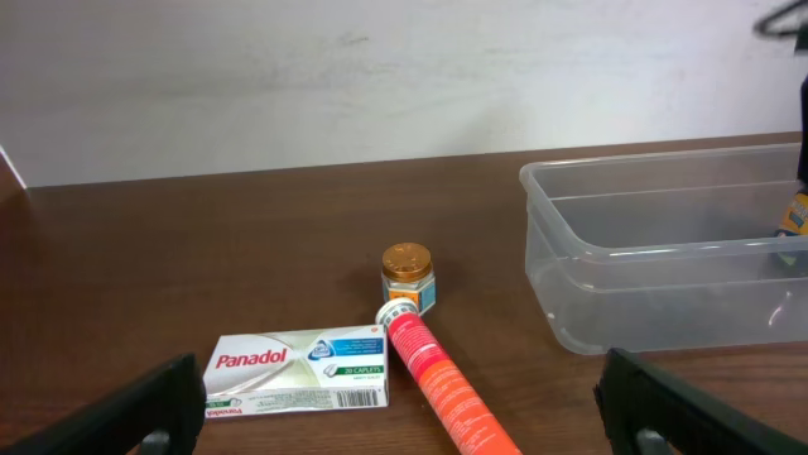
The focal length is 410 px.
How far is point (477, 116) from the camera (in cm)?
59.8
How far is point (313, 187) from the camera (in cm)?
56.4
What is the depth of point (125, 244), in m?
0.469
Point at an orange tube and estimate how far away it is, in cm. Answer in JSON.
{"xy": [489, 435], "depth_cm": 22.0}
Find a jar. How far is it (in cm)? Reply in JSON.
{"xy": [408, 273], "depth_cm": 31.6}
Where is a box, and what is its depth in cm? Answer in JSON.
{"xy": [307, 370], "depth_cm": 26.5}
